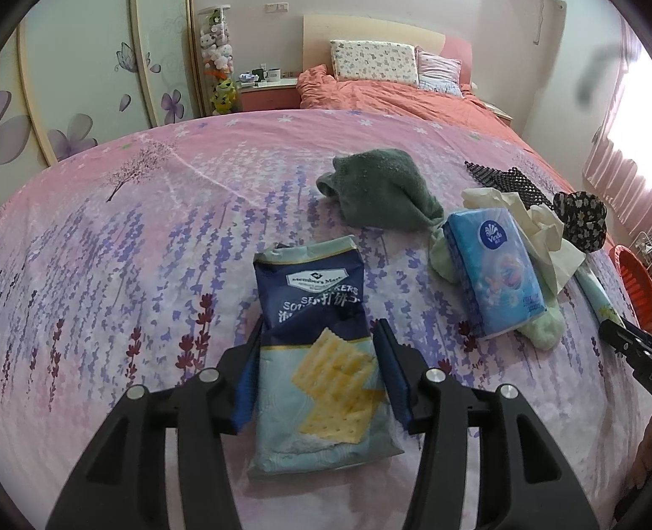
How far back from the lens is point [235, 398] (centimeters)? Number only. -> 6.8
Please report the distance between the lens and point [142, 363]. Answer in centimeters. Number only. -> 11.0
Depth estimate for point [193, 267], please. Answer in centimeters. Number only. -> 15.3
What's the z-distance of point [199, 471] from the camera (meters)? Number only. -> 0.038
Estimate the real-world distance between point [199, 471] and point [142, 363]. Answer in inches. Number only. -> 4.1
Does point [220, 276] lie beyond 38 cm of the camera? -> no
